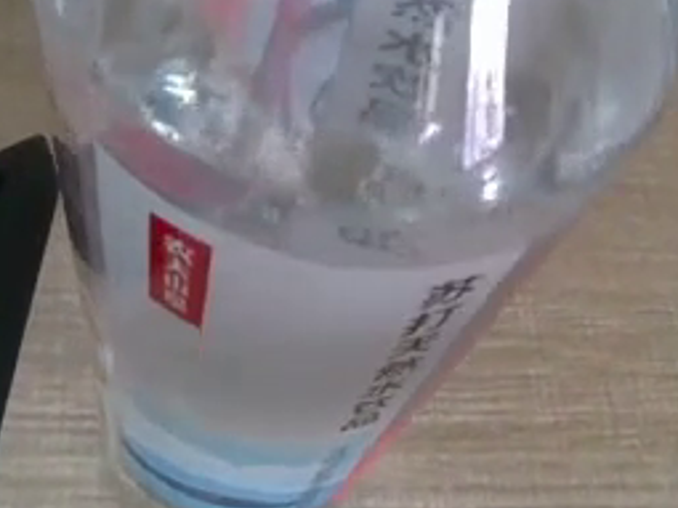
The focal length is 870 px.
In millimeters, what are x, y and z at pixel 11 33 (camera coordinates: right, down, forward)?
(-98, -66, 255)

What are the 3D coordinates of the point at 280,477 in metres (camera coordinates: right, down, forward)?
(-0.009, 0.033, 0.130)

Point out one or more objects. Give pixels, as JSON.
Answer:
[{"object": "water bottle", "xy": [354, 184]}]

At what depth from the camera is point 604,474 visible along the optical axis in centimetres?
23.2

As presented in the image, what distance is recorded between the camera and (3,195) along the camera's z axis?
0.347 ft

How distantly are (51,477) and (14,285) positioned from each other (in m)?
0.109

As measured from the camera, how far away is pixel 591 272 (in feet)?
0.857

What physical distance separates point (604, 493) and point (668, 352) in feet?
0.161

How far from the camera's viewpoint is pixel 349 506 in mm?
213

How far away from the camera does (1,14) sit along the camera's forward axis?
0.846ft

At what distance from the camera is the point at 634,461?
23.5cm

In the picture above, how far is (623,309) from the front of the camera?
257 millimetres

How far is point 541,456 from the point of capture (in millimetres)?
230
